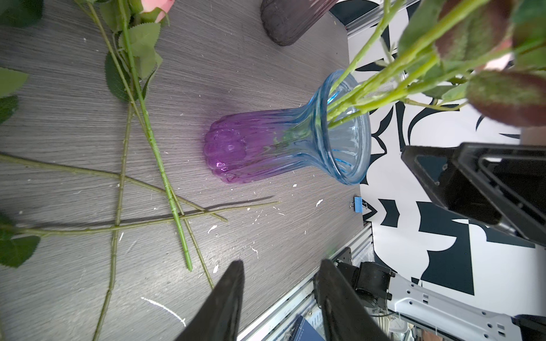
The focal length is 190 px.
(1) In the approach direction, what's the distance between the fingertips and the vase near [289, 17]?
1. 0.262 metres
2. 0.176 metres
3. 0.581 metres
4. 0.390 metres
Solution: 4.
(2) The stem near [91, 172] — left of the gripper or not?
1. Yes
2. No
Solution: 1.
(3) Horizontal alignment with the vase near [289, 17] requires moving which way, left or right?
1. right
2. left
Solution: 1.
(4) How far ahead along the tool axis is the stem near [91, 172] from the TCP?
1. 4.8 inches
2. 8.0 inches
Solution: 1.
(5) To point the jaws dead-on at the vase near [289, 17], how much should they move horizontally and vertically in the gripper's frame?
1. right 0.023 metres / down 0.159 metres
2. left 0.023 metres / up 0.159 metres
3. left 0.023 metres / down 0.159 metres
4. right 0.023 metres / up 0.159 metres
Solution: 4.
